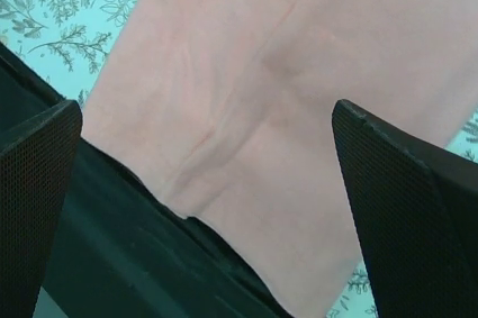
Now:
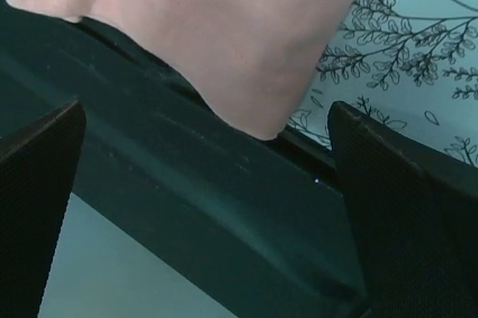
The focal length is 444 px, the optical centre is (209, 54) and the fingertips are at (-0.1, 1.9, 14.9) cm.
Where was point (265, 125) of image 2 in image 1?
[314, 315]
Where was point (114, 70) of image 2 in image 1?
[191, 257]
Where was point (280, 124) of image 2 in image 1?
[322, 316]
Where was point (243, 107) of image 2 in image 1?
[300, 299]
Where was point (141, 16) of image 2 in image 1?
[237, 225]
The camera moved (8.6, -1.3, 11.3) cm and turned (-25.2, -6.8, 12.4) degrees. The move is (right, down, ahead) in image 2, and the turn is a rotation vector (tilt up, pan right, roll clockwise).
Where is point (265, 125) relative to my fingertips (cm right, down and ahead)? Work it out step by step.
Same point in image 1: (314, 315)
Lens distortion: small
With the camera's turn undone = (314, 315) rotated by (25.2, 6.8, -12.4) degrees = (384, 71)
Shift in x = 384 − 265 = 119 px
Pixels from centre = 384 − 209 = 175 px
Depth = (focal length × move right − pixels from centre × move ahead) / shift = (444 × 8.6 − 175 × 11.3) / 119 = (3818.4 − 1977.5) / 119 = 1840.9 / 119 = 15.5 cm
Right of the camera = (x − centre x) × depth / focal length = (265 − 209) × 15.5 / 444 = 2.0 cm
Down from the camera = (y − centre y) × depth / focal length = (125 − 54) × 15.5 / 444 = 2.5 cm
From the fingertips = (right, down, depth) − fingertips = (2.0, 2.5, 15.5) − (-0.1, 1.9, 14.9) = (2.1, 0.6, 0.6) cm
Between the fingers? maybe
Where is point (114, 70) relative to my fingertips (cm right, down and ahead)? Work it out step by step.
Same point in image 1: (191, 257)
Lens distortion: small
With the camera's turn undone = (191, 257) rotated by (25.2, 6.8, -12.4) degrees = (264, 45)
Shift in x = 264 − 114 = 150 px
Pixels from centre = 264 − 209 = 55 px
Depth = (focal length × move right − pixels from centre × move ahead) / shift = (444 × 8.6 − 55 × 11.3) / 150 = (3818.4 − 621.5) / 150 = 3196.9 / 150 = 21.3 cm
Right of the camera = (x − centre x) × depth / focal length = (114 − 209) × 21.3 / 444 = -4.6 cm
Down from the camera = (y − centre y) × depth / focal length = (70 − 54) × 21.3 / 444 = 0.8 cm
From the fingertips = (right, down, depth) − fingertips = (-4.6, 0.8, 21.3) − (-0.1, 1.9, 14.9) = (-4.5, -1.1, 6.4) cm
Between the fingers? no
